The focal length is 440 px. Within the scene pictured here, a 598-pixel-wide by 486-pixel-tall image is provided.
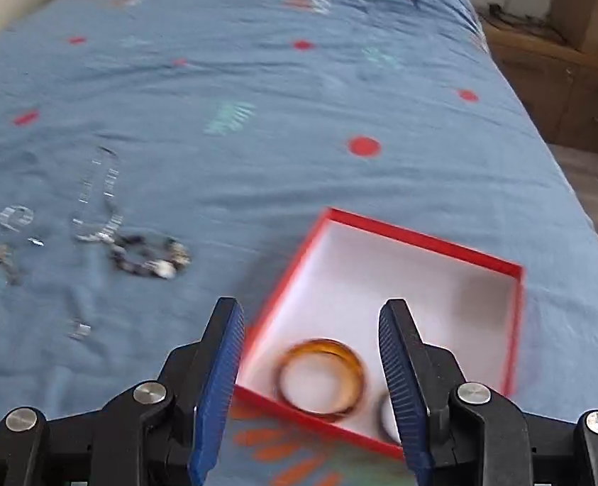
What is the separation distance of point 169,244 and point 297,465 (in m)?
0.25

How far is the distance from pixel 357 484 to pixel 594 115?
1.78m

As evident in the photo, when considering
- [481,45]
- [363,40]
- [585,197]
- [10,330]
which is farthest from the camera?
[585,197]

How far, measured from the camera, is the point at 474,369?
348 mm

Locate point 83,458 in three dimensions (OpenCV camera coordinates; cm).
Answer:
(-4.0, 4.1, 6.7)

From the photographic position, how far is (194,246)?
441mm

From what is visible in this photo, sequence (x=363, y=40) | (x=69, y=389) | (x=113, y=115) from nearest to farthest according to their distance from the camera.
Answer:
(x=69, y=389), (x=113, y=115), (x=363, y=40)

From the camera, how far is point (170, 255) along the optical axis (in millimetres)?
429

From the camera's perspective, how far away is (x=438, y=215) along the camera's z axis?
0.49m

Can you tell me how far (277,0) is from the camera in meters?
1.09

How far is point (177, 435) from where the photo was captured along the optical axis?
7.4cm

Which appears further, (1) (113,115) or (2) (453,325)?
(1) (113,115)

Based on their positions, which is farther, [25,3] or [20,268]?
[25,3]

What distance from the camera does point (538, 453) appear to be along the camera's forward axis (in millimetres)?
66

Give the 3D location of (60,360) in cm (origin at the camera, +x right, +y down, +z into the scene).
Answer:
(-21.1, 10.8, 33.9)

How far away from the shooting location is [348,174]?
539 millimetres

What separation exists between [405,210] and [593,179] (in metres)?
1.41

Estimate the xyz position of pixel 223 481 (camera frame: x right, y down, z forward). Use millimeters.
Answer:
(-56, 177, 285)

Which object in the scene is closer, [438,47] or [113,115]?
[113,115]

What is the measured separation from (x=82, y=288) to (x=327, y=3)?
1.06 metres

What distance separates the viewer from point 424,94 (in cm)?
73.3

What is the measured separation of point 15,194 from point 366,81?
60.7 cm
